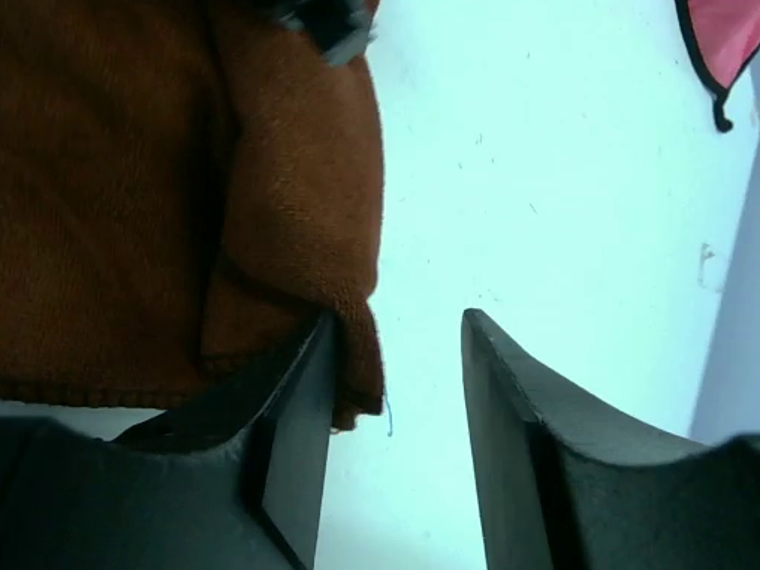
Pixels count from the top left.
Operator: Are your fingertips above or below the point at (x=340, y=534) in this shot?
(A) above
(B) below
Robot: A
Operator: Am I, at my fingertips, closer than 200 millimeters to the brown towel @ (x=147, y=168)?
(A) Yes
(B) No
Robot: A
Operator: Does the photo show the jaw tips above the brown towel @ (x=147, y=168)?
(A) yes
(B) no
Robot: B
